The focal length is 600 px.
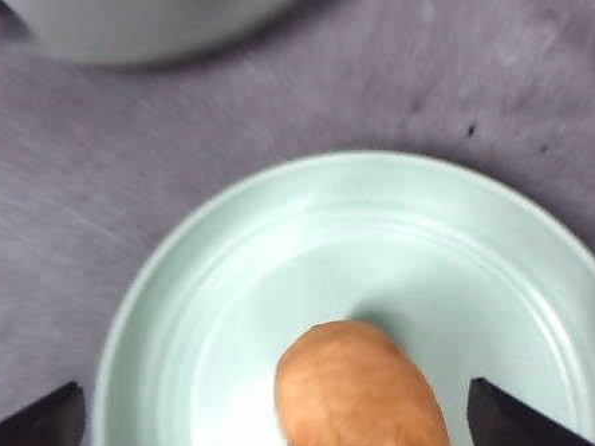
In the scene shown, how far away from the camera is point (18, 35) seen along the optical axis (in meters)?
0.233

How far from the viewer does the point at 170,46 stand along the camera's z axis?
24.1 cm

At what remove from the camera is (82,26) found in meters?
0.222

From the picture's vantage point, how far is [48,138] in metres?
0.290

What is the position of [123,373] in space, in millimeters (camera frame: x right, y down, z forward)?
(-69, 59, 235)

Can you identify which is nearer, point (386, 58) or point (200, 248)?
point (200, 248)

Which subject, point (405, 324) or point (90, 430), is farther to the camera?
point (90, 430)

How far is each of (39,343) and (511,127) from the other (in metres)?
0.223

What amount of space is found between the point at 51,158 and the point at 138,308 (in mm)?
98

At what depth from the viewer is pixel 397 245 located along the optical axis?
238mm

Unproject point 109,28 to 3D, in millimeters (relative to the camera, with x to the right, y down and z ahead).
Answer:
(-69, -71, 224)

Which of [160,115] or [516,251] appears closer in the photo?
[516,251]

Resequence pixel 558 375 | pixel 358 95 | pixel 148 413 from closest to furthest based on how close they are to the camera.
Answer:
pixel 558 375 < pixel 148 413 < pixel 358 95

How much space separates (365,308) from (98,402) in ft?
0.362

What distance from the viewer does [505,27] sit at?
25.6 centimetres

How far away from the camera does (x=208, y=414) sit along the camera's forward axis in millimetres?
240

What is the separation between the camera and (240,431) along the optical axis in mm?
237

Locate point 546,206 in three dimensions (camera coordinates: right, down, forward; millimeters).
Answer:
(96, -6, 239)

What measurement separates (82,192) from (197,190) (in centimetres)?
5.7

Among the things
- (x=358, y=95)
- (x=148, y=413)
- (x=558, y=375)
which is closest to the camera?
(x=558, y=375)

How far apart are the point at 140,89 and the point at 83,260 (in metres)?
0.084

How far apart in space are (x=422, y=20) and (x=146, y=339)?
0.576ft

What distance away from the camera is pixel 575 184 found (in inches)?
9.40
